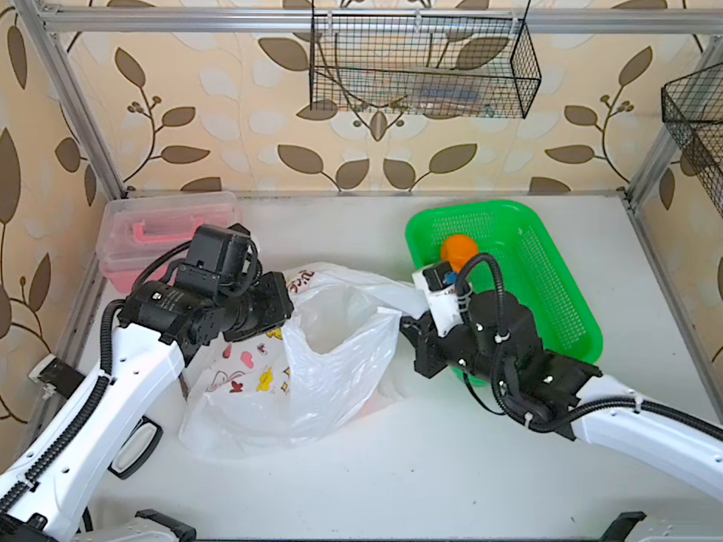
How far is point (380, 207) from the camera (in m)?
1.225
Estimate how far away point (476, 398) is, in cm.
71.2
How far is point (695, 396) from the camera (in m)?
0.945
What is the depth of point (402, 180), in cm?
124.8
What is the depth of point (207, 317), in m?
0.545
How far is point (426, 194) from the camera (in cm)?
125.6
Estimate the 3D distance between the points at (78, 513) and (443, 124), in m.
0.940
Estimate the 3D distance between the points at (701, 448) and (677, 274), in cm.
77.8
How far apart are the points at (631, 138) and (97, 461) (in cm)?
114.8
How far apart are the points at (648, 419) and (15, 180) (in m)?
0.972
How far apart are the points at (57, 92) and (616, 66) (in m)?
1.060
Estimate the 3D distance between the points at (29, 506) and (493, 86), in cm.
88.2
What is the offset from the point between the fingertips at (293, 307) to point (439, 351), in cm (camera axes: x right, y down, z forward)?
19.6, 4.8, -7.8
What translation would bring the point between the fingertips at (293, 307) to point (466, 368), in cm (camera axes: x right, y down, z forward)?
22.6, 6.5, -10.6
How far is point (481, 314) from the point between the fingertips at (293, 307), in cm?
28.4
